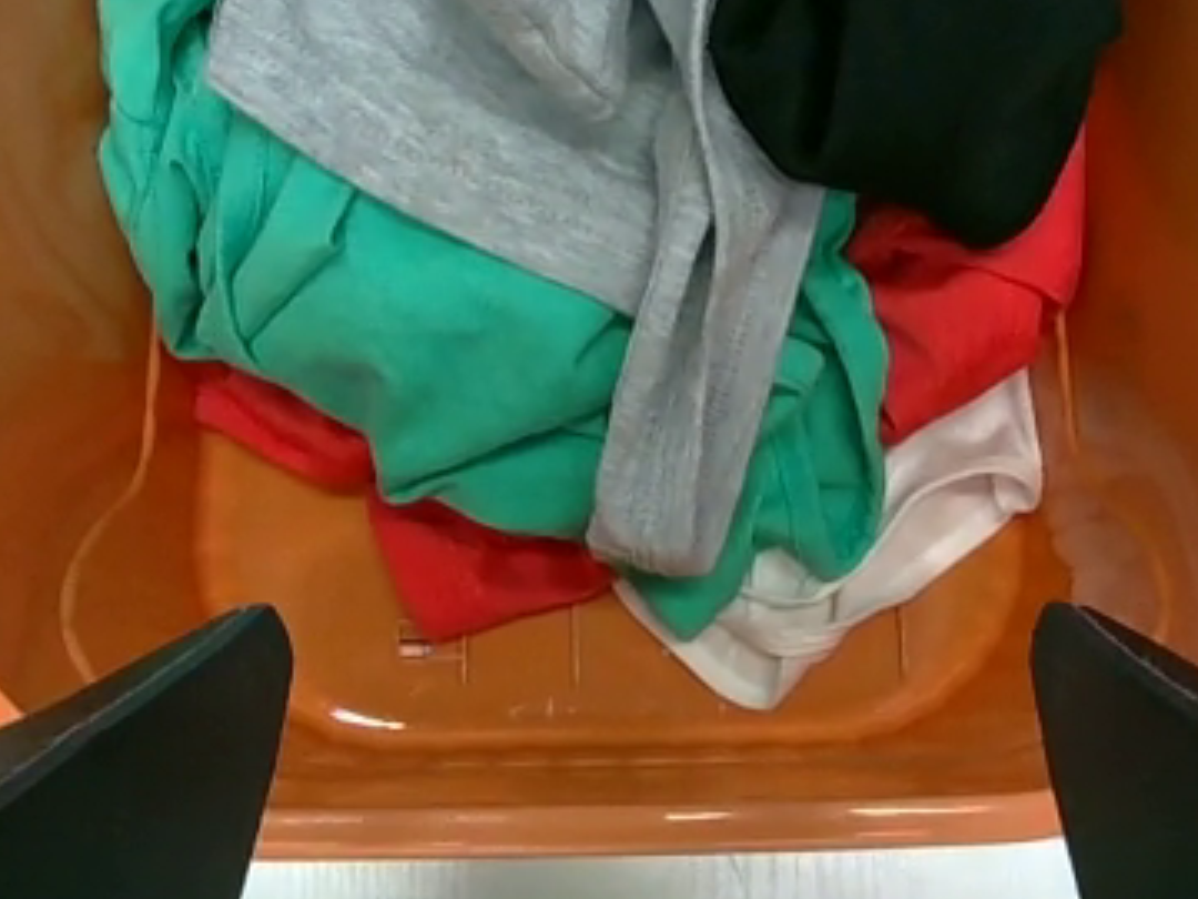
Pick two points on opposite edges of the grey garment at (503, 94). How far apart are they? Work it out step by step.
Physical size ≈ 12.4 cm
Opposite edges: (221, 16), (772, 170)
Apparent size = √((772 − 221)² + (170 − 16)²) = 572 px
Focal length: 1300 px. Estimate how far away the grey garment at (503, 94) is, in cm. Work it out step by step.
Distance from the camera = focal length × physical size ÷ apparent size = 1300 × 12.4 ÷ 572 = 28.2 cm
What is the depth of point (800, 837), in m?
0.231
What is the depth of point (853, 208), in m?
0.329
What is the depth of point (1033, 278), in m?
0.339
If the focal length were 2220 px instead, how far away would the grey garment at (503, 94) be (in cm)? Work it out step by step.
Distance from the camera = focal length × physical size ÷ apparent size = 2220 × 12.4 ÷ 572 = 48.1 cm
